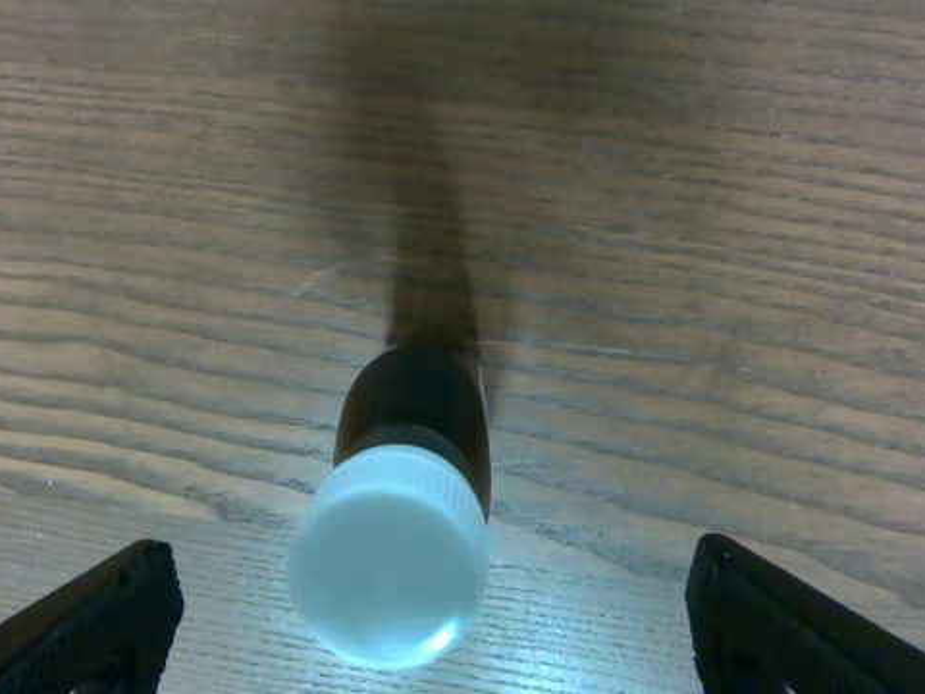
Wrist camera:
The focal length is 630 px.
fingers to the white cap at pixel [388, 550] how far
0.9 cm
